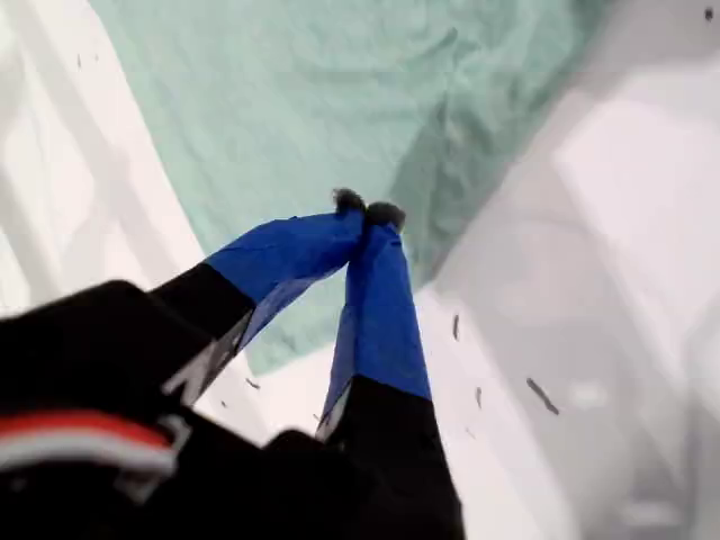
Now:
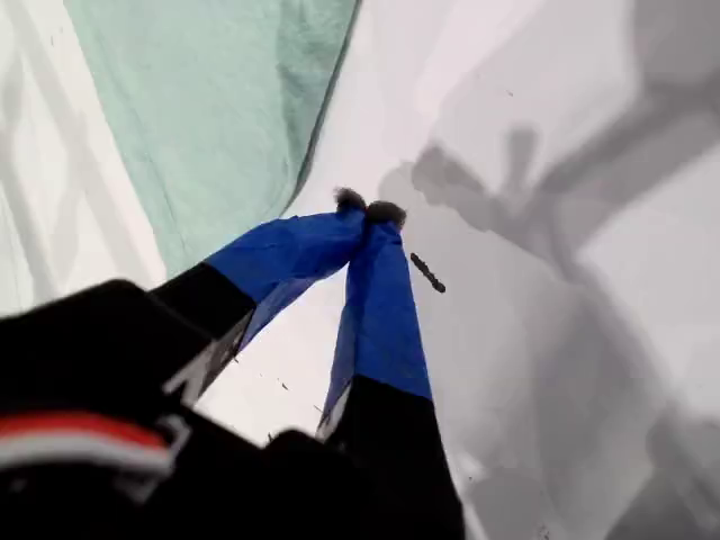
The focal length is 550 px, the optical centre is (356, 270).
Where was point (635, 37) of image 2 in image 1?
out of view
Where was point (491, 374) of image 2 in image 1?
[613, 473]
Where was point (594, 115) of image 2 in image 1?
out of view
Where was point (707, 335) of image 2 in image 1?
out of view
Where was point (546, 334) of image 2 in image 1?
[670, 454]
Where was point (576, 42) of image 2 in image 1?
out of view
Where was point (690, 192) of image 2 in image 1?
out of view
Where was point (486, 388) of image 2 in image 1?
[606, 483]
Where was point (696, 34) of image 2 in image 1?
out of view
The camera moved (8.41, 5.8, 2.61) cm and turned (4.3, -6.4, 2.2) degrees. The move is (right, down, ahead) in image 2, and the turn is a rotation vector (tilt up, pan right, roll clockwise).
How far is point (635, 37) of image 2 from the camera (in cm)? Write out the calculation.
In image 1: out of view, so can't triangulate
Depth by eye ≈ 11.7 cm
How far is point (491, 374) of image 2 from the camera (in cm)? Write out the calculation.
In image 1: (613, 473)
Lens distortion: small
Without the rotation = (613, 473) rotated by (-4.3, 6.4, -2.2) degrees = (712, 524)
Parallax in x = 712 - 491 = 221 px
Pixels from centre = 712 - 356 = 356 px
Depth = (focal length * move right - pixels from centre * move ahead) / parallax = (550 * 8.41 - 356 * 2.61) / 221 = (4625.5 - 929.16) / 221 = 3696.34 / 221 = 16.7 cm
